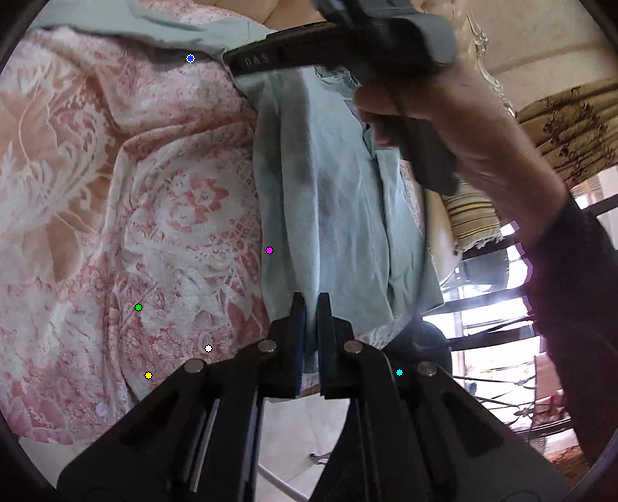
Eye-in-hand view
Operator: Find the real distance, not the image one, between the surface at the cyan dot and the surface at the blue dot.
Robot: I'd say 30.9 cm.
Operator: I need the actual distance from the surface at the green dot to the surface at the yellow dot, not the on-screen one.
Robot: Best guess: 4.5 cm.
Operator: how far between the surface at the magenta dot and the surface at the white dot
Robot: Somewhere around 8.2 cm.
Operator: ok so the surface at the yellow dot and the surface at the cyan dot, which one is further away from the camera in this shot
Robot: That's the surface at the yellow dot.
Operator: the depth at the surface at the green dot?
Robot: 11.4 cm.
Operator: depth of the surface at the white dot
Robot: 14.0 cm from the camera.
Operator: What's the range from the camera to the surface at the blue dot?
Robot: Maybe 17.4 cm.
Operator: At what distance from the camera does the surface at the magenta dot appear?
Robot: Looks like 16.9 cm.
